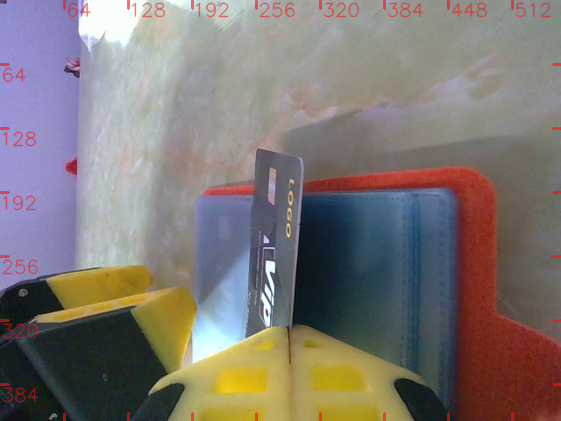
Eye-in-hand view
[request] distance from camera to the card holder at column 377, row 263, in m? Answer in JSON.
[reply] {"estimate_m": 0.084}
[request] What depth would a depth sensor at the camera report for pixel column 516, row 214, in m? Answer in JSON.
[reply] {"estimate_m": 0.075}
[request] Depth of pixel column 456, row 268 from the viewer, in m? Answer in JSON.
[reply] {"estimate_m": 0.073}
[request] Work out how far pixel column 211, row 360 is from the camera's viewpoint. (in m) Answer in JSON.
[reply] {"estimate_m": 0.073}
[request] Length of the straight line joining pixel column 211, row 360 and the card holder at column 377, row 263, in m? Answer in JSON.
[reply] {"estimate_m": 0.044}
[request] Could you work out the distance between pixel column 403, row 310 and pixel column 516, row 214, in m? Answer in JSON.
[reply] {"estimate_m": 0.033}
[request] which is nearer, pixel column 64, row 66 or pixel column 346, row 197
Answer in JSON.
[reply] {"estimate": "pixel column 346, row 197"}
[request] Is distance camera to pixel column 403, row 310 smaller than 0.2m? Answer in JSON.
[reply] {"estimate": true}
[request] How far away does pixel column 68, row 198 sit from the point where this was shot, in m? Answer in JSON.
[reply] {"estimate_m": 0.587}
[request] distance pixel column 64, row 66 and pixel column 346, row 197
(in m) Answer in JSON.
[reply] {"estimate_m": 0.680}
